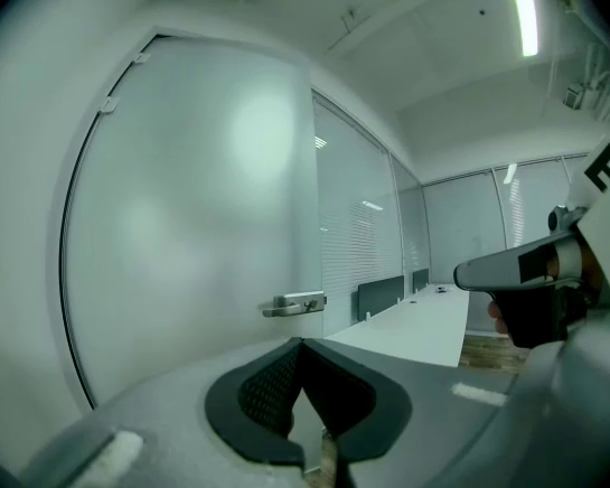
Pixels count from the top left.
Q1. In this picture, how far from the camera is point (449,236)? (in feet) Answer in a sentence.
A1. Point (449,236) sits 6.5 feet from the camera.

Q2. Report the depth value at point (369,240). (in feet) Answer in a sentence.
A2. Point (369,240) appears at a camera distance of 3.8 feet.

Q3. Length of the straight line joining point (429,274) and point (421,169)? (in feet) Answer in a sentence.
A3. A string stretched from point (429,274) to point (421,169) would measure 5.4 feet.

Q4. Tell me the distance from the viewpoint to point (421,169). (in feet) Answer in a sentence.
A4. From the look of it, point (421,169) is 7.6 feet from the camera.

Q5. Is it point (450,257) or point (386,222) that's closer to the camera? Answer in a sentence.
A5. Measured from the camera, the closer of point (450,257) and point (386,222) is point (386,222).

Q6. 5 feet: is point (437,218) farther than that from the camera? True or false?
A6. True

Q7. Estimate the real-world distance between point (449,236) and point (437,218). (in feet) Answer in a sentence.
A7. Going straight from point (449,236) to point (437,218) covers 1.0 feet.

